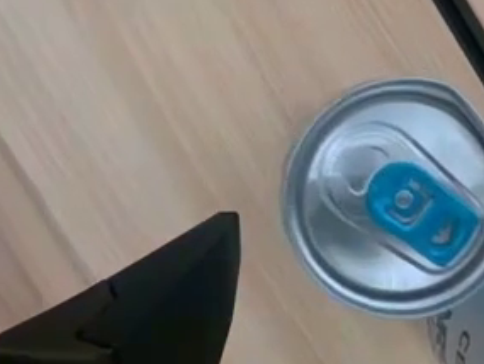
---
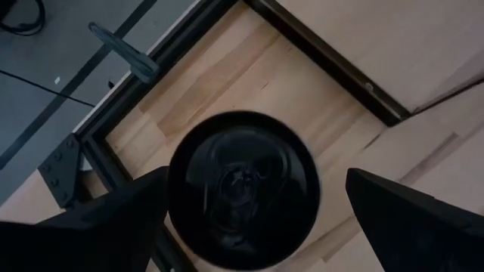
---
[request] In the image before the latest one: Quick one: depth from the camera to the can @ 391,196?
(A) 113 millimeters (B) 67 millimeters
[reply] A
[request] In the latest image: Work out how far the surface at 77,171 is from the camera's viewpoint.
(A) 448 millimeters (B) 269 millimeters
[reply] B
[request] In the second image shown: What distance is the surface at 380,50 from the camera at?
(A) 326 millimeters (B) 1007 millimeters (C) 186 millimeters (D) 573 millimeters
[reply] C
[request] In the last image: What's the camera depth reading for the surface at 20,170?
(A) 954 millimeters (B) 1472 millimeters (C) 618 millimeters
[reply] B
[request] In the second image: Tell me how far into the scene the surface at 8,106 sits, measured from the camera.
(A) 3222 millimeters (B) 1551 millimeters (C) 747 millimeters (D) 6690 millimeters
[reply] B
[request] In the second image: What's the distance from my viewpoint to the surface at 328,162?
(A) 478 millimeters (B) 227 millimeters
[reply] B
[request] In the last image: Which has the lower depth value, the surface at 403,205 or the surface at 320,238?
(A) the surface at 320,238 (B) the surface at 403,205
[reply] B
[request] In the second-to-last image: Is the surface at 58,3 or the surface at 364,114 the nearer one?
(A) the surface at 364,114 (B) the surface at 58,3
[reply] A
